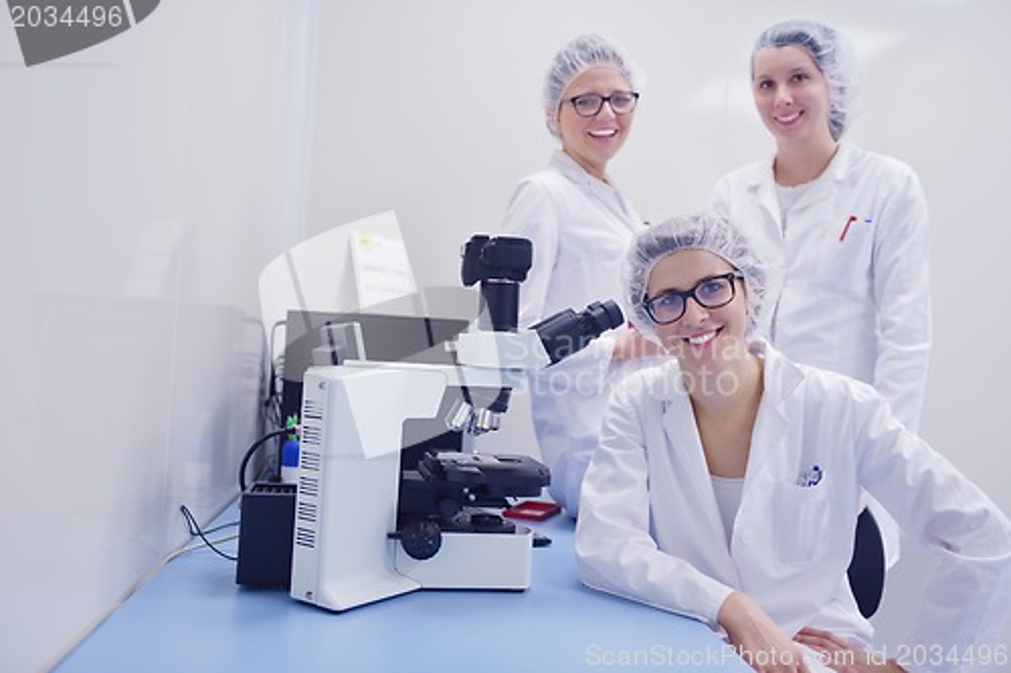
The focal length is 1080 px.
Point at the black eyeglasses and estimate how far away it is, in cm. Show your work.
Pixel: (702, 296)
Opposite edges: (648, 312), (743, 275)
Size in the image = sqrt((743 - 648)**2 + (312 - 275)**2) = 102 px
Actual size ~ 14.6 cm
Depth = focal length * actual size / size in the image = 1080 * 14.6 / 102 = 154.6 cm
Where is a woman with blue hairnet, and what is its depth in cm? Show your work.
Pixel: (836, 227)
Opposite edges: (779, 25), (896, 558)
Size in the image = sqrt((896 - 779)**2 + (558 - 25)**2) = 546 px
Actual size ~ 103.3 cm
Depth = focal length * actual size / size in the image = 1080 * 103.3 / 546 = 204.3 cm
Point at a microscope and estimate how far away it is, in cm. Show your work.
Pixel: (445, 490)
Opposite edges: (328, 607), (530, 243)
Size in the image = sqrt((530 - 328)**2 + (607 - 243)**2) = 416 px
Actual size ~ 50.5 cm
Depth = focal length * actual size / size in the image = 1080 * 50.5 / 416 = 131.1 cm
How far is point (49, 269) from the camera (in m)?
1.04
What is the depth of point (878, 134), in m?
2.64
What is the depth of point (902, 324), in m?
1.95
